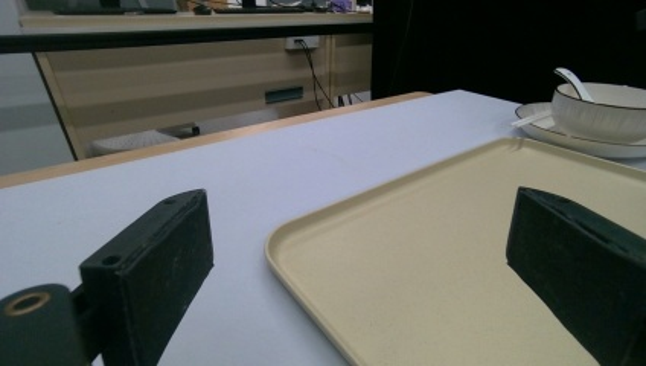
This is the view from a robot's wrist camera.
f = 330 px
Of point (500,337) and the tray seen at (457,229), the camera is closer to point (500,337).
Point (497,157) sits forty centimetres from the camera.
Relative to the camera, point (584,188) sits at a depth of thirty-three centimetres.
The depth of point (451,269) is twenty-three centimetres.
